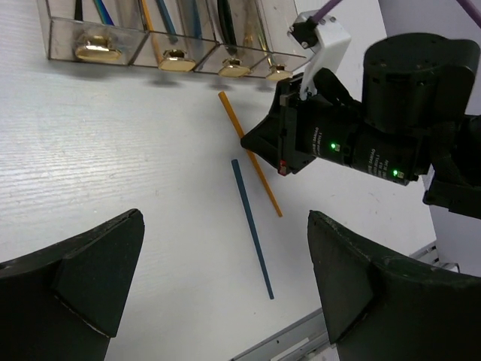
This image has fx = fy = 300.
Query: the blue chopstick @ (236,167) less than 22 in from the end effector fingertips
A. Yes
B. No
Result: A
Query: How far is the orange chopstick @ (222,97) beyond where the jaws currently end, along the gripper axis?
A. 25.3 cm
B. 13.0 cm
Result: A
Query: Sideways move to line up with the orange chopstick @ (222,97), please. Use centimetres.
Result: 1.2 cm to the left
